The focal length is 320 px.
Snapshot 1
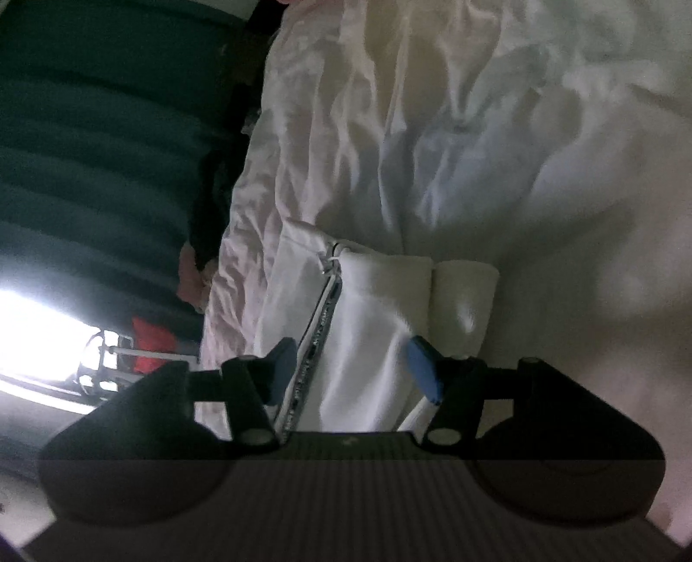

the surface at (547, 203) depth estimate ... 15.5 cm
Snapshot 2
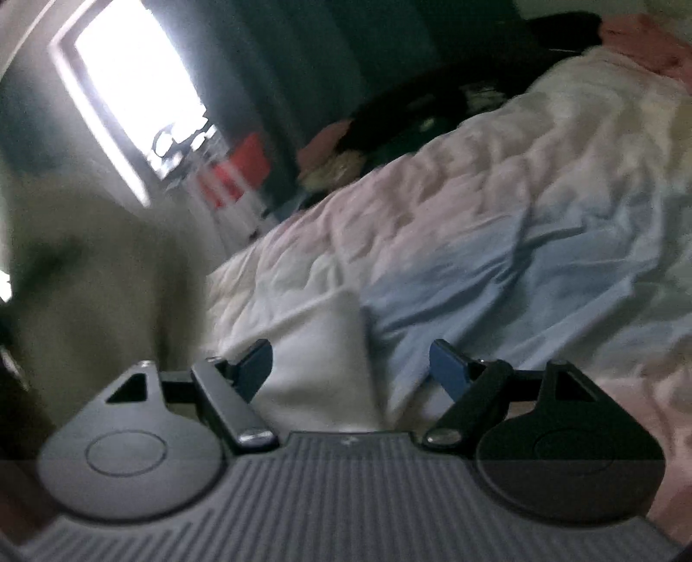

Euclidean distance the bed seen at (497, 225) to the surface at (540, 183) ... 11.1 cm
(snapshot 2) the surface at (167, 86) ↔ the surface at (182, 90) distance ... 16.3 cm
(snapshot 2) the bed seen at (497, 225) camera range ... 35.6 cm
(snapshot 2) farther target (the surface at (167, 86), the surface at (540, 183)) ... the surface at (167, 86)
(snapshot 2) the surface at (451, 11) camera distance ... 117.3 cm
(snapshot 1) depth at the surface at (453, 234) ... 21.0 cm
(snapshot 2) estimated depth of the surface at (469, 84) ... 125.0 cm
